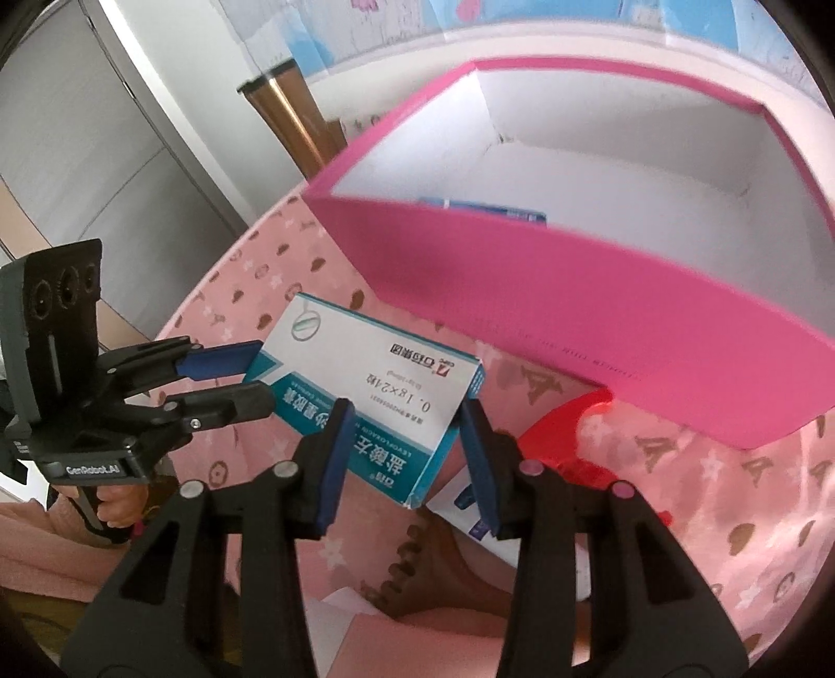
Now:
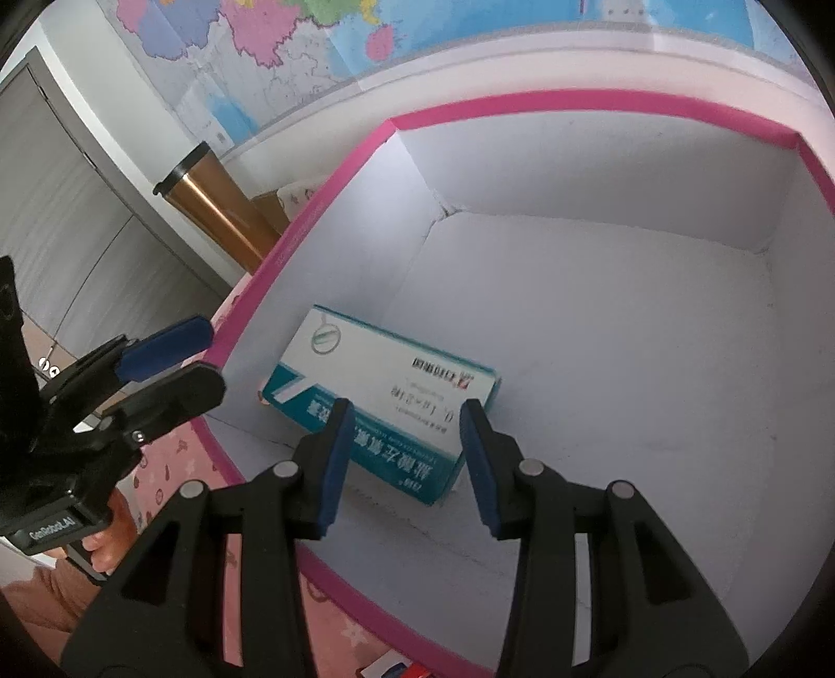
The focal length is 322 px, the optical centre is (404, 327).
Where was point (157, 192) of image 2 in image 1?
[240, 90]
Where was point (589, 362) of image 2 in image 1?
[616, 233]
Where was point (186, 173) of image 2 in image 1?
[272, 79]
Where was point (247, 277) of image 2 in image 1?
[300, 185]
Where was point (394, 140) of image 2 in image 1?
[471, 76]
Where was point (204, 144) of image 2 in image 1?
[292, 60]
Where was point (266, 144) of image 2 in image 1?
[337, 77]
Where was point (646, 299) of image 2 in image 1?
[655, 206]
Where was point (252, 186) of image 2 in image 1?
hidden
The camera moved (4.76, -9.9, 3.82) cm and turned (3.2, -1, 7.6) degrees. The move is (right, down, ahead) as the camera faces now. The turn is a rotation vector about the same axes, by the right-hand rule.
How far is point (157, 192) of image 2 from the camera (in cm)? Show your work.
Same point in image 1: (240, 90)
Lens distortion: too large to triangulate
Depth ~ 26.7 cm
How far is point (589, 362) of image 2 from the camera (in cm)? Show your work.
Same point in image 1: (616, 233)
Lens distortion: too large to triangulate
Depth ~ 15.8 cm
